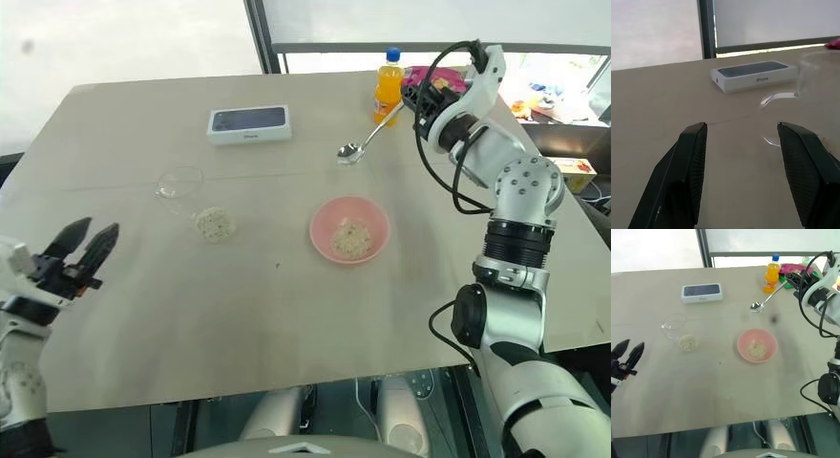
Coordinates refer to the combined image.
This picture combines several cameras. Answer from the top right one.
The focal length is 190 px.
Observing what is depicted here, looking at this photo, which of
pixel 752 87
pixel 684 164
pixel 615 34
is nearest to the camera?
pixel 684 164

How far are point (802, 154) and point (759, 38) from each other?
84.8 centimetres

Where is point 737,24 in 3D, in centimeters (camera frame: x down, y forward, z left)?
(-37.8, 78.7, -5.1)

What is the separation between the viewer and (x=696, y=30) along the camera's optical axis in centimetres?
76.6

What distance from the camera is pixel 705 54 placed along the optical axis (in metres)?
0.809

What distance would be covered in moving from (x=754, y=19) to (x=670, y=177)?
0.861 m

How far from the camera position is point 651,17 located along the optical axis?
26.52 inches

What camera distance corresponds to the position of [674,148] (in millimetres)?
74

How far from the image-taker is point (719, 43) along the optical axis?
2.626 feet

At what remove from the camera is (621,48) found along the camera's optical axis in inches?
26.53

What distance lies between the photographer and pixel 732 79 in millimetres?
398

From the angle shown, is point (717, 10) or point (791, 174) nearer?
point (791, 174)

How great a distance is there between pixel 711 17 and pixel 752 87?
0.474 metres

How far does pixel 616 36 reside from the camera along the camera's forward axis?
653 millimetres

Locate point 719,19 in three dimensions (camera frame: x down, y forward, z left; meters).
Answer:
(-0.386, 0.762, 0.026)

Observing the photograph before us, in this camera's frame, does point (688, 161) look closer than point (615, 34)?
Yes

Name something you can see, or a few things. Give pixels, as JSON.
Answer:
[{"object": "mug", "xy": [830, 95]}]

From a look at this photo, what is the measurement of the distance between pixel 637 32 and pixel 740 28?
40.9cm
